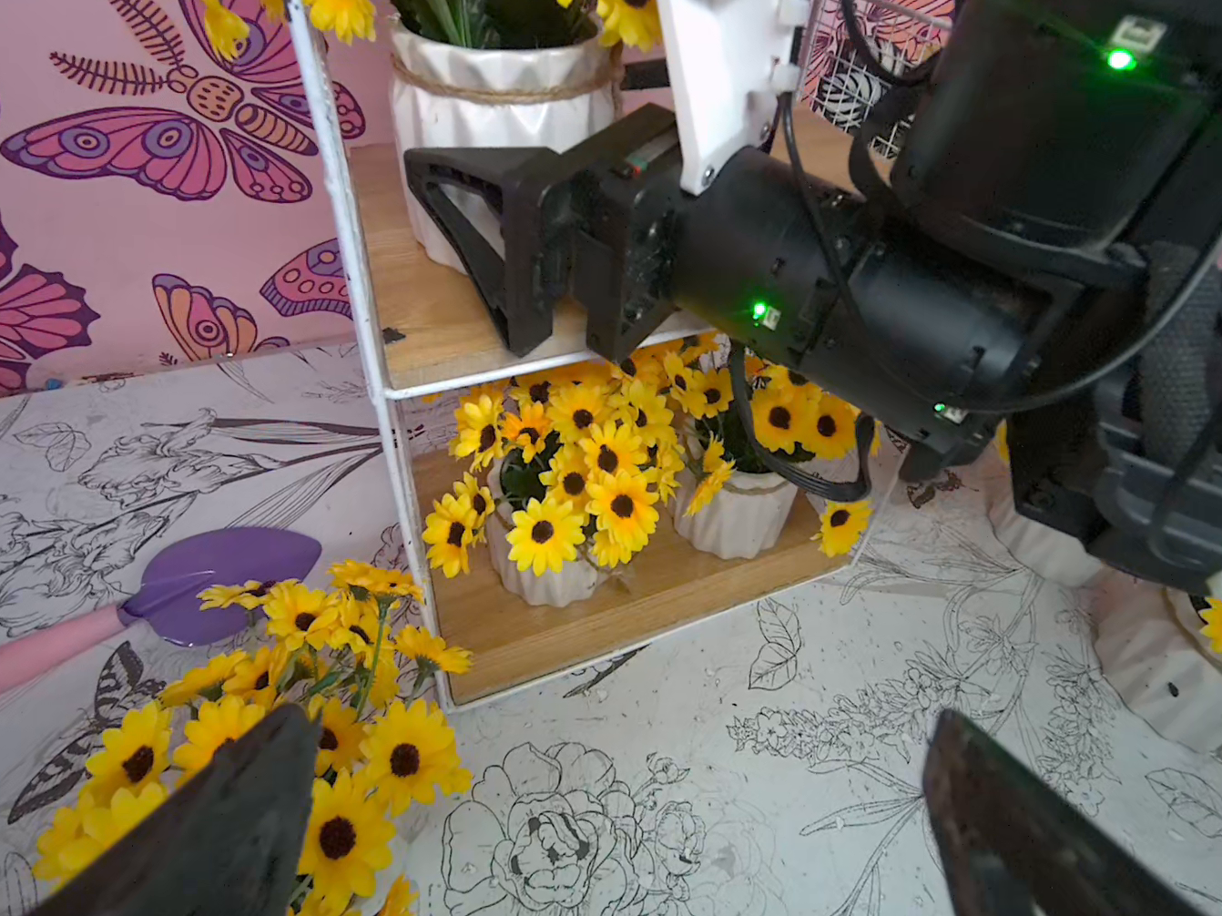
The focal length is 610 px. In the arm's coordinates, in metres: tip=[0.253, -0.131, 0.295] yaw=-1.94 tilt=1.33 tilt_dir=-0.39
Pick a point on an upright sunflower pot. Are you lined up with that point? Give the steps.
Upright sunflower pot: pixel (499, 101)
Going straight down, the gripper lands: below the image
Offset right in the image ≈ -0.043 m
Offset up in the image ≈ 0.172 m
Image right, in the arm's axes = (cos(yaw), sin(yaw)) = (cos(-1.94), sin(-1.94)) = (-0.361, -0.933)
Image up, in the arm's axes = (-sin(yaw), cos(yaw)) = (0.933, -0.361)
Move = offset right · image right + offset up · image up = -0.043 · (-0.361, -0.933) + 0.172 · (0.933, -0.361) = (0.176, -0.022) m
Goal = tip + move = (0.253, -0.131) + (0.176, -0.022) = (0.429, -0.153) m
Length of the move = √(0.176² + (-0.022)²) = 0.177 m
Lined up (within 0.02 m)? 0.177 ≥ 0.02, so no
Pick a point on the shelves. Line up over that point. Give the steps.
Shelves: pixel (418, 313)
Going straight down, the gripper lands: below the image
Offset right in the image ≈ -0.074 m
Offset up in the image ≈ 0.155 m
Image right, in the arm's axes = (cos(yaw), sin(yaw)) = (cos(-1.94), sin(-1.94)) = (-0.361, -0.933)
Image up, in the arm's axes = (-sin(yaw), cos(yaw)) = (0.933, -0.361)
Move = offset right · image right + offset up · image up = -0.074 · (-0.361, -0.933) + 0.155 · (0.933, -0.361) = (0.171, 0.013) m
Goal = tip + move = (0.253, -0.131) + (0.171, 0.013) = (0.424, -0.118) m
Length of the move = √(0.171² + 0.013²) = 0.171 m
Lined up before the move (within 0.02 m)? 0.171 ≥ 0.02, so no
